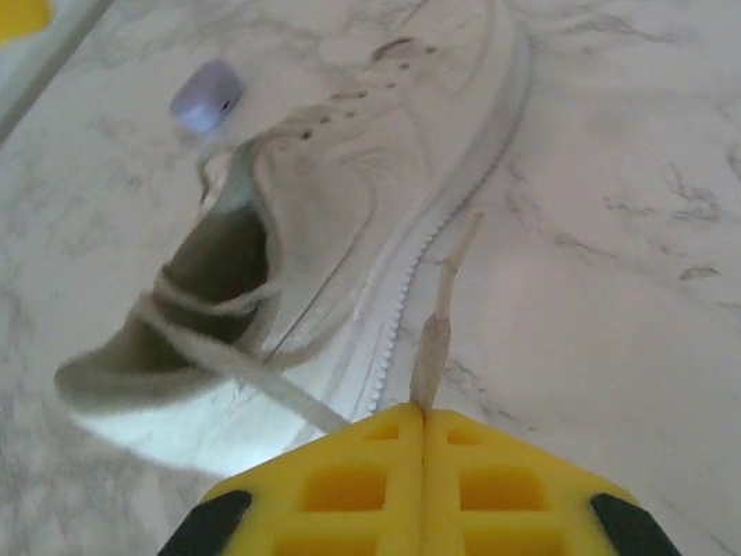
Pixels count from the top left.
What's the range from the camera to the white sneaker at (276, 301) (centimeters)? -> Roughly 19.3 centimeters.
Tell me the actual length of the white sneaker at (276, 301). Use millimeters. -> 247 millimeters, roughly.
